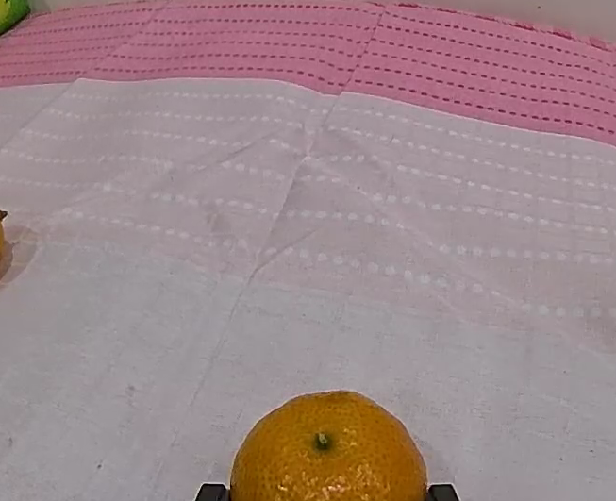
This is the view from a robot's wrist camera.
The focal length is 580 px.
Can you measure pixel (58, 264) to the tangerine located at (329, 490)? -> 0.134 m
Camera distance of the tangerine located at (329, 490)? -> 0.094 m
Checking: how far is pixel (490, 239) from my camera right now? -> 0.189 m
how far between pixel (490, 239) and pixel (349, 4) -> 0.244 m
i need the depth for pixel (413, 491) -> 0.100 m
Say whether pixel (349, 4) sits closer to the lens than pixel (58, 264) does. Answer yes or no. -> No
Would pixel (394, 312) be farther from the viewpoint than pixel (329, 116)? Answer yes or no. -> No
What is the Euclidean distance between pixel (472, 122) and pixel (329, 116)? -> 0.064 m
